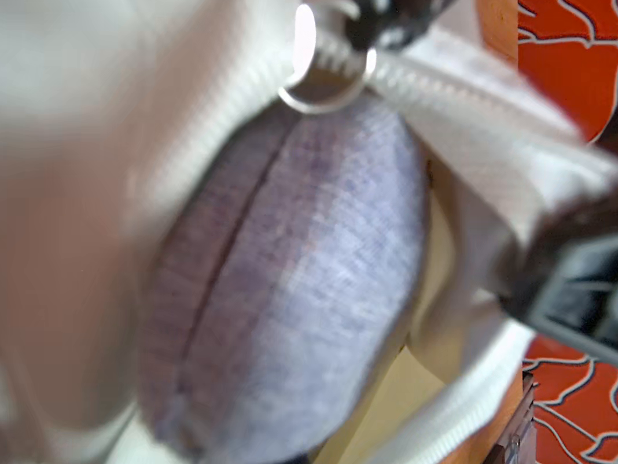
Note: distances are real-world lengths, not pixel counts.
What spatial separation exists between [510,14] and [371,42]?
0.677 m

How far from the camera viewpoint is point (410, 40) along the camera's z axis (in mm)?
54

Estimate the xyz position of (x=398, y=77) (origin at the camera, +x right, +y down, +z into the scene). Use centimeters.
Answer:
(1.2, -2.0, 5.4)

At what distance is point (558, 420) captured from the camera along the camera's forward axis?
0.745 meters

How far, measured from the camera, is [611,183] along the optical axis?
0.190ft

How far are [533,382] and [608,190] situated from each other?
2.703 ft

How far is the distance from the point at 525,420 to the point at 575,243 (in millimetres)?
781

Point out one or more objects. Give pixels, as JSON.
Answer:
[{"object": "zipper slider", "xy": [317, 87]}, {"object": "lavender pouch", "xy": [282, 274]}]

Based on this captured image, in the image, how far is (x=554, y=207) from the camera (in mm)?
57

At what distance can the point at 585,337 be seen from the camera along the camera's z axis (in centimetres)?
6.5

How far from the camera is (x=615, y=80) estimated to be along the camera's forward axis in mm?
640

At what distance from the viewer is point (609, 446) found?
0.703m

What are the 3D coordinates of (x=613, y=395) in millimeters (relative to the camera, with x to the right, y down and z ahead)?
(489, 246, 690)

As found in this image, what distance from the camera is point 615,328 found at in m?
0.067

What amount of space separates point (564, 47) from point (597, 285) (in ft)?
2.555
